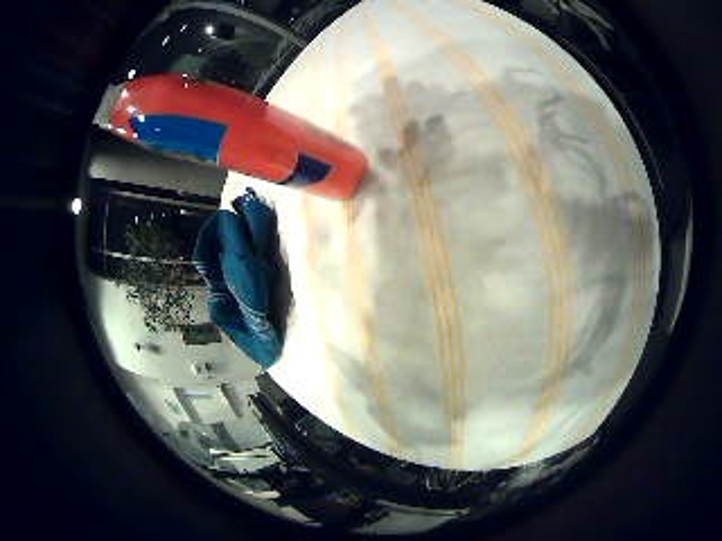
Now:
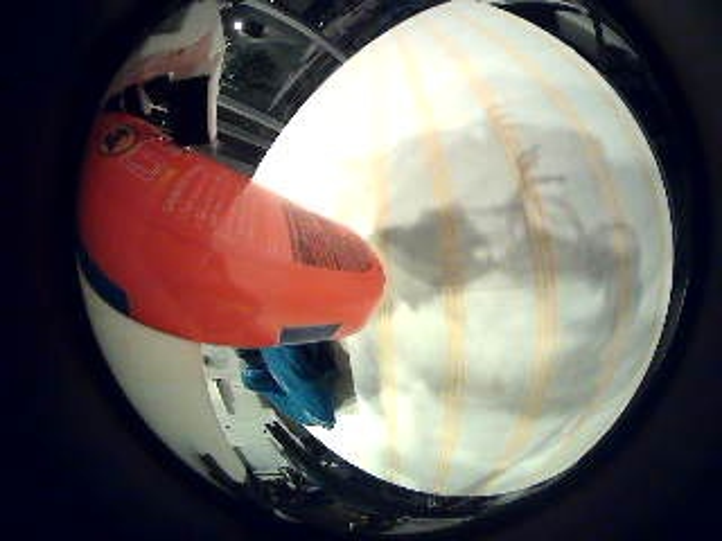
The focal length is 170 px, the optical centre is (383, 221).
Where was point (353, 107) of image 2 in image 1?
[302, 78]
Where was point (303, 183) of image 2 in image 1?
hidden
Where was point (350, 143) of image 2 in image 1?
[297, 101]
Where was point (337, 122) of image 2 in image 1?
[290, 93]
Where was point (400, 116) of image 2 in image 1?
[328, 72]
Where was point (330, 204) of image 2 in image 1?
hidden
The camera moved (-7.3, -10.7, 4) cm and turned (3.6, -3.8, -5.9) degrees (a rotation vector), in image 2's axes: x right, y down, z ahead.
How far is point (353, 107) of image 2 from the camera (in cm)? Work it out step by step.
Match in image 1: (302, 78)
Lens distortion: too large to triangulate
Depth by eye ≈ 27.6 cm
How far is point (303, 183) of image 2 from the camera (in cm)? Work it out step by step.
Match in image 1: hidden, so can't triangulate
Depth by eye ≈ 30.8 cm
